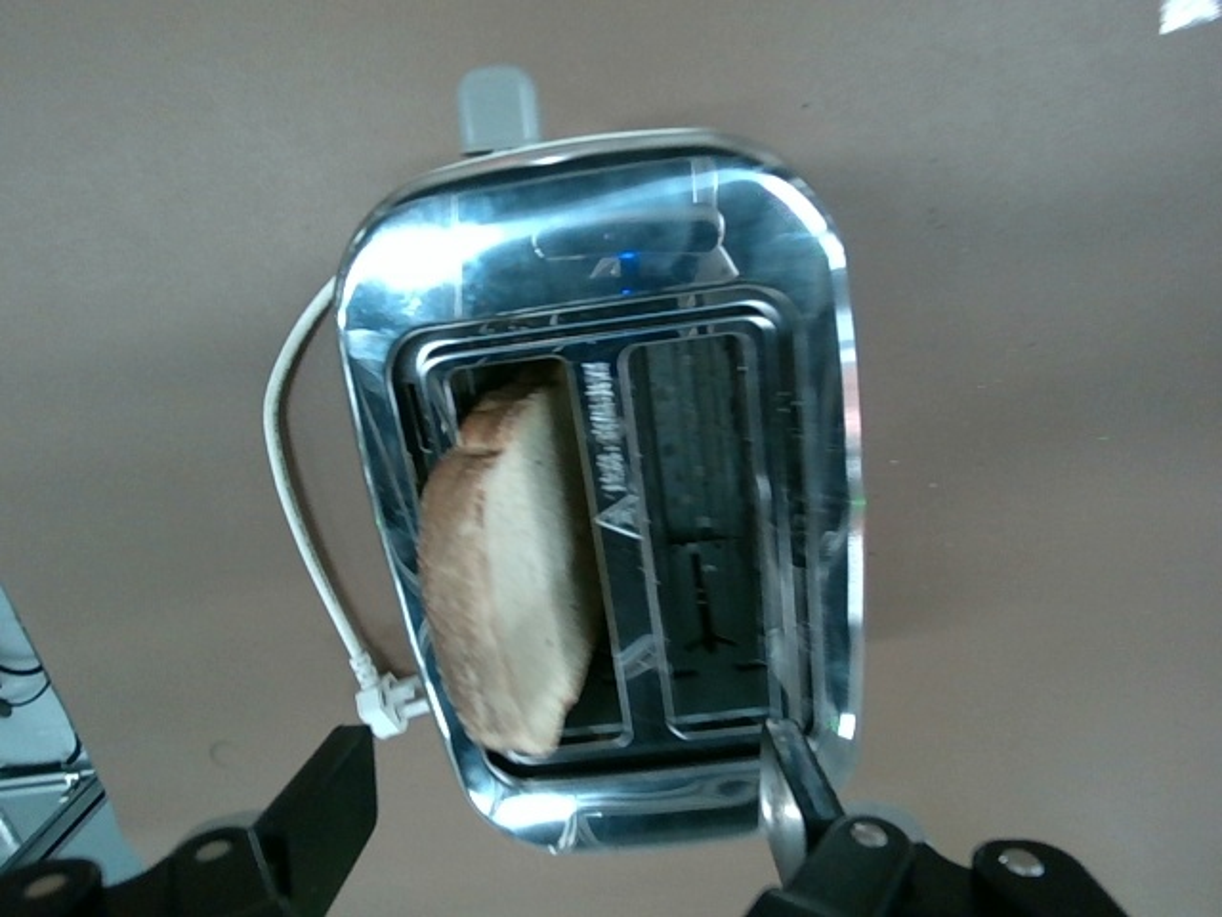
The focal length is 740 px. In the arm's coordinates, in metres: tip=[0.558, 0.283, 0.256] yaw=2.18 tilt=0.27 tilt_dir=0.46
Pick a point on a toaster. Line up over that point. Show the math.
Toaster: pixel (764, 251)
Spot straight below the gripper: (593, 579)
Gap right in the image ~ 0.050 m
Gap up in the image ~ 0.099 m
Image right, in the arm's axes = (cos(yaw), sin(yaw)) = (cos(2.18), sin(2.18)) = (-0.572, 0.820)
Image up, in the arm's axes = (-sin(yaw), cos(yaw)) = (-0.820, -0.572)
Move = gap right * image right + gap up * image up = 0.050 * (-0.572, 0.820) + 0.099 * (-0.820, -0.572) = (-0.110, -0.016) m
Target = tip + move = (0.558, 0.283) + (-0.110, -0.016) = (0.448, 0.267) m
Length of the move = sqrt((-0.110)**2 + (-0.016)**2) = 0.111 m
Lined up to begin with (within 0.02 m)? 0.111 >= 0.02, so no
